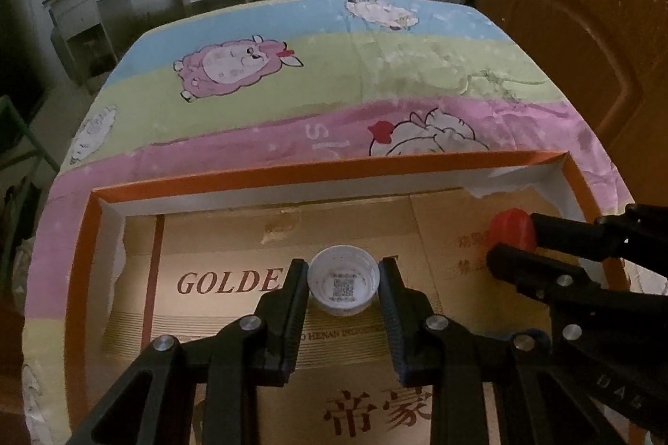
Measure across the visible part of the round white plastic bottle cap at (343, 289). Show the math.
Real span ≈ 3.1 cm
Endpoints: (343, 244), (343, 316)
Span in pixels = 316 − 244 = 72 px
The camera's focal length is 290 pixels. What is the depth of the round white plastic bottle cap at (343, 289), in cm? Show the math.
Distance = focal length × real span ÷ span in pixels = 290 × 3.1 ÷ 72 = 12.5 cm
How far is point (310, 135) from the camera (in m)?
0.191
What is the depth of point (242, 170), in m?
0.132
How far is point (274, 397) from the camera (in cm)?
10.3
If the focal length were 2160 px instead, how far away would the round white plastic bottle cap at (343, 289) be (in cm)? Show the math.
Distance = focal length × real span ÷ span in pixels = 2160 × 3.1 ÷ 72 = 93.0 cm
